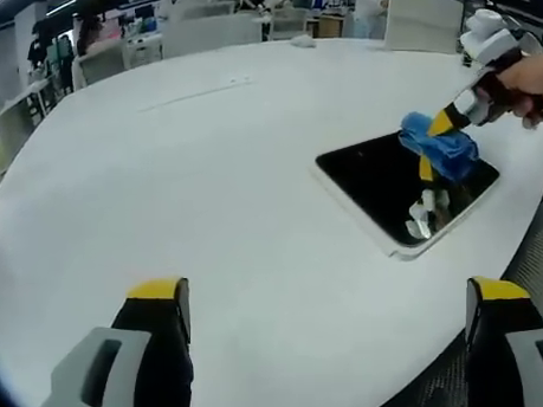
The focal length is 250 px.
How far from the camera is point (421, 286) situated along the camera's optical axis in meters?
0.17

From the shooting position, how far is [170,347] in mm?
75

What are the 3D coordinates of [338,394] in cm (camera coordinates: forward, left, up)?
(12.6, -3.5, -12.8)

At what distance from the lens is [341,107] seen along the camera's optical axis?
427mm

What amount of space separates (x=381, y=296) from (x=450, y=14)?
161.2 cm

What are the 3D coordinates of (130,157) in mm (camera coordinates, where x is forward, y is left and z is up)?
(360, 235, 67)

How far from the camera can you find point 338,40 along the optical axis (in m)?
1.07

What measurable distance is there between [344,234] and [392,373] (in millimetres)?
131

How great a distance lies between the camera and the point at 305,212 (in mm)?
249

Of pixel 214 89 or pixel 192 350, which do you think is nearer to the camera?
pixel 192 350

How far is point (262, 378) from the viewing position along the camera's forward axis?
0.14m

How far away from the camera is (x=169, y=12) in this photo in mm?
1646

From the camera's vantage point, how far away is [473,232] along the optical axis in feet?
0.65

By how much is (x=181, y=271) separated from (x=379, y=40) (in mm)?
1545

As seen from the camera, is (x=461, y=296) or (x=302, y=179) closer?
(x=461, y=296)

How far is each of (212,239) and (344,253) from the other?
12.2cm

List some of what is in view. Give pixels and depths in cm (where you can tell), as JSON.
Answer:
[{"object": "blue cloth", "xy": [434, 143], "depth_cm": 27.6}, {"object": "big white round table", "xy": [196, 160], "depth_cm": 33.3}, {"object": "flat rectangular mirror", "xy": [392, 179]}]

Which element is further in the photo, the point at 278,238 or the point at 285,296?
the point at 278,238
